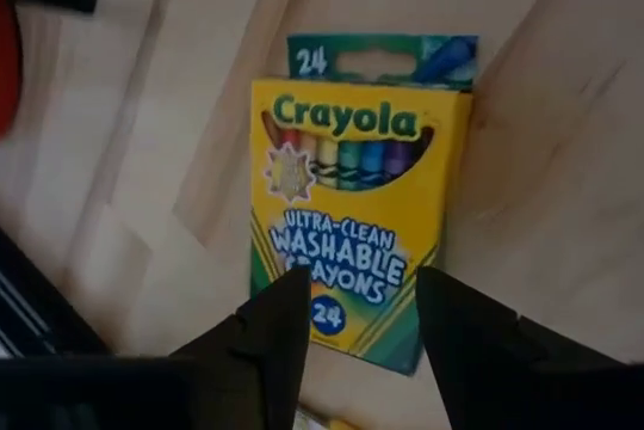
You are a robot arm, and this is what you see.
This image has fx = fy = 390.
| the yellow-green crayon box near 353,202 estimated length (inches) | 4.6 |
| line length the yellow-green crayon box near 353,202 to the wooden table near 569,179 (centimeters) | 7.0 |
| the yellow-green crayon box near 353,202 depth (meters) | 0.129 |
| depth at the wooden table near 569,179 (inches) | 4.9 |
